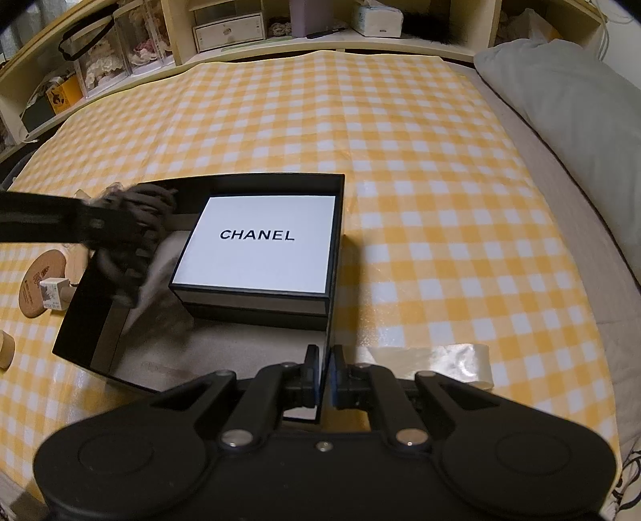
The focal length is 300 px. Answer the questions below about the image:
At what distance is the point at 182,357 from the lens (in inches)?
8.15

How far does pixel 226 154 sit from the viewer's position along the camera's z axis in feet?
1.093

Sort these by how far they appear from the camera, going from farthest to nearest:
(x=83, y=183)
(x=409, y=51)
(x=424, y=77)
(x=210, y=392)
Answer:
(x=409, y=51) > (x=424, y=77) > (x=83, y=183) > (x=210, y=392)

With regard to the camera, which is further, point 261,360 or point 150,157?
point 150,157

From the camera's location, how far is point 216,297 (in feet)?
0.622

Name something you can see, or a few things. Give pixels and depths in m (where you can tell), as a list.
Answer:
- clip [151, 200]
- grey pillow [561, 100]
- white Chanel box [261, 245]: 0.201 m
- small labelled tube [54, 293]

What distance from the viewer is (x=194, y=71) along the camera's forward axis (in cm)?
45.4

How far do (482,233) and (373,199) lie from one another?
11.2 centimetres

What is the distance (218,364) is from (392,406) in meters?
0.170

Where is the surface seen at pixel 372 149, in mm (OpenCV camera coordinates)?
(53, -149, 322)

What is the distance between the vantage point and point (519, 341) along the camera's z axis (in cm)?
20.2

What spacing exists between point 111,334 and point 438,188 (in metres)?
0.344

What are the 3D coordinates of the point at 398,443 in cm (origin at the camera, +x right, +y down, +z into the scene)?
(1.4, 3.3, 5.2)

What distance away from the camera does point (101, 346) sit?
18.8 cm

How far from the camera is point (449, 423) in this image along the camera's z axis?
0.201ft

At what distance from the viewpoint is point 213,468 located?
0.146 feet

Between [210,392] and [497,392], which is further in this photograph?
[497,392]

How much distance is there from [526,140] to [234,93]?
18.87 inches
